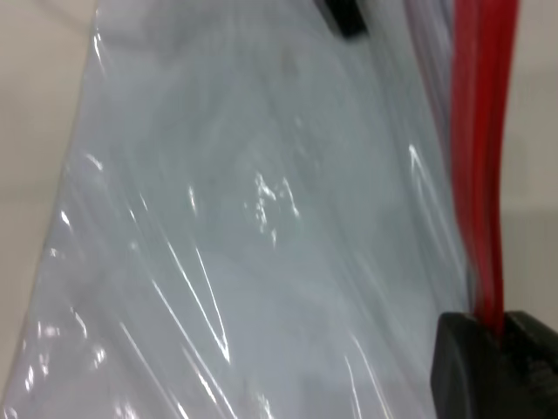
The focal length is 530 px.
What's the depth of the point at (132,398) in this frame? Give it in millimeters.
242mm

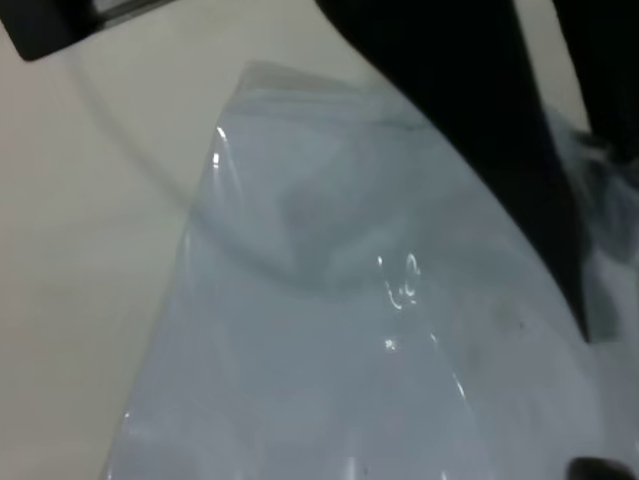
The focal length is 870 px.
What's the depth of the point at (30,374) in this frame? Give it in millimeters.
273mm

